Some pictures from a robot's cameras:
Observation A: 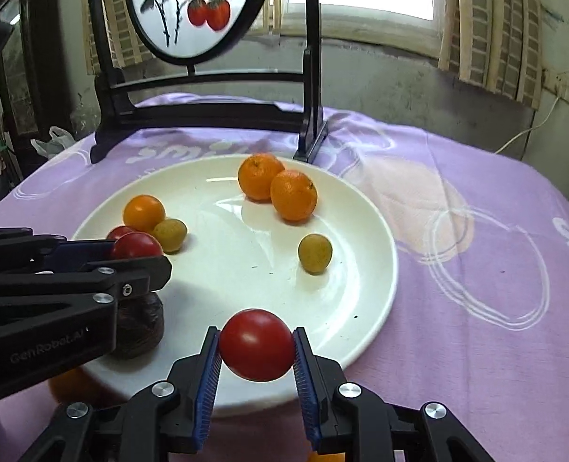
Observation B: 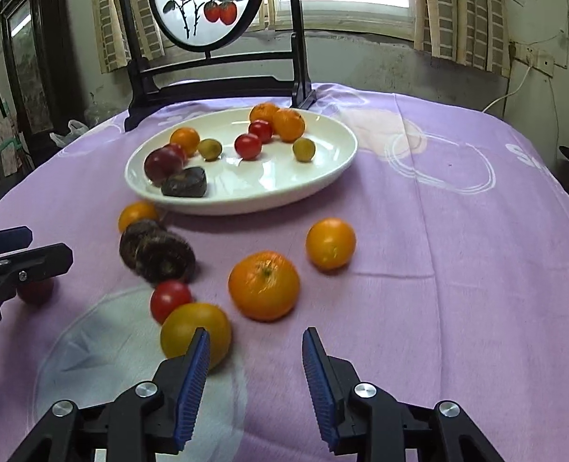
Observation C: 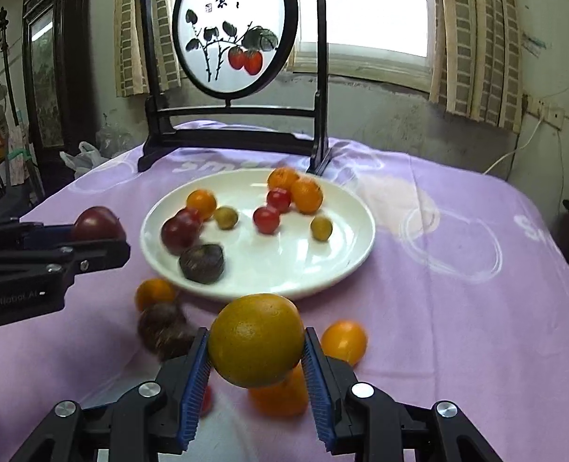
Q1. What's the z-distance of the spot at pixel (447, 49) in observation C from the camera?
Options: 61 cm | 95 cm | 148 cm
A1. 61 cm

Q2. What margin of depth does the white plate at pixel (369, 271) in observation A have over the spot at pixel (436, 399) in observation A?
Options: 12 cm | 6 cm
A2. 6 cm

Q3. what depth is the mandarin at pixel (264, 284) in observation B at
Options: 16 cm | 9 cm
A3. 16 cm

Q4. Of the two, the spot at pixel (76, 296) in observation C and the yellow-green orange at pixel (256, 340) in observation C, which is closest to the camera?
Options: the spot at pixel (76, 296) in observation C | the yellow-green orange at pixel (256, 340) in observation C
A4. the yellow-green orange at pixel (256, 340) in observation C

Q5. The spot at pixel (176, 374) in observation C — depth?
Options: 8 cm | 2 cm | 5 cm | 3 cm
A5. 8 cm

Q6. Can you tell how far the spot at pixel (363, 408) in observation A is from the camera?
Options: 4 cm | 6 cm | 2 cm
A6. 6 cm

